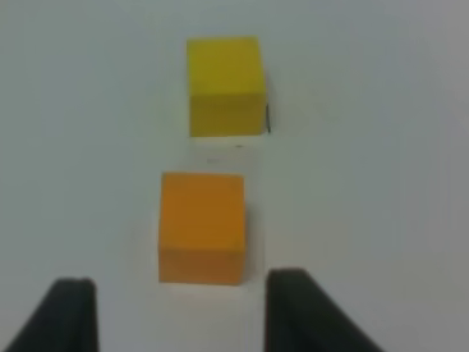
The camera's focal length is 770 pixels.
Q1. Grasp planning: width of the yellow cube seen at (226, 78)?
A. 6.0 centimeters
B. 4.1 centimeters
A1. B

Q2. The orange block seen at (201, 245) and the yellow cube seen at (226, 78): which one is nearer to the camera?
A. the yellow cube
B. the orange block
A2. B

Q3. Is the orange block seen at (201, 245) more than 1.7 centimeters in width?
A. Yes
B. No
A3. A

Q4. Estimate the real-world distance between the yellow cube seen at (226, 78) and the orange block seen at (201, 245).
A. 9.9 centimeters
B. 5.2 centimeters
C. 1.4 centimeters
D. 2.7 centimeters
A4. A

